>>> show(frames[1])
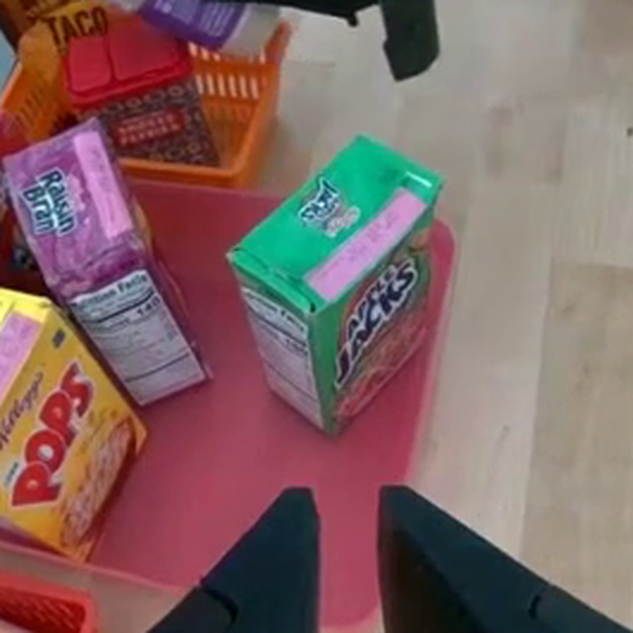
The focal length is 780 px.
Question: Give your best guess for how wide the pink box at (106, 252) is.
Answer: 4.0 centimeters

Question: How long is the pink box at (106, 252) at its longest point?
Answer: 13.1 centimeters

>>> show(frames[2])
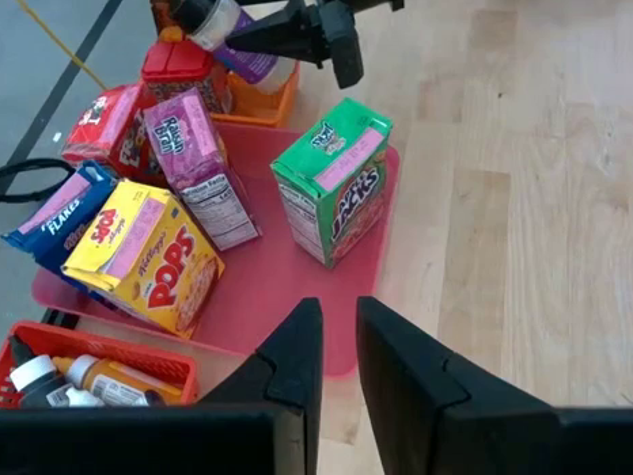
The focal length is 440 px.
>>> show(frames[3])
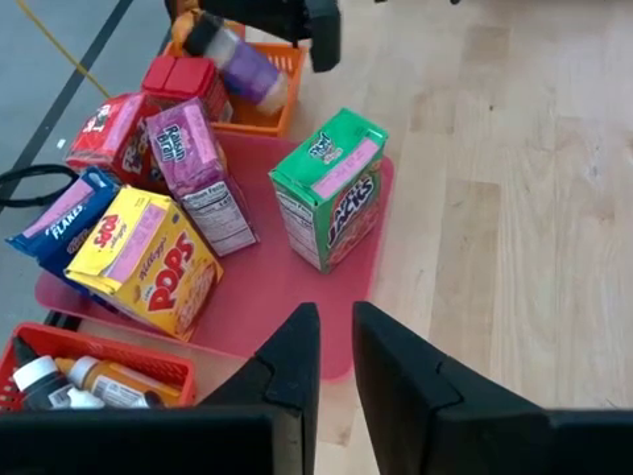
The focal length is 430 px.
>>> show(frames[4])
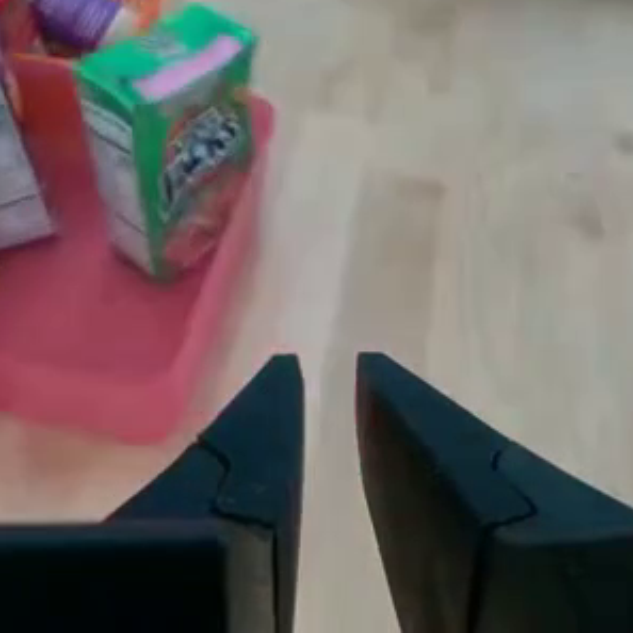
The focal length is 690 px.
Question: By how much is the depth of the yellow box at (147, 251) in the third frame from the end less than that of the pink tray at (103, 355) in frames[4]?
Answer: 6.4 centimeters

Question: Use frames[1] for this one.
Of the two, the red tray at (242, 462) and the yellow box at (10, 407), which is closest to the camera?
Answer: the yellow box

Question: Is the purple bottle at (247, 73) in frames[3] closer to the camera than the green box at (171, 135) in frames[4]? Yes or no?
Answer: no

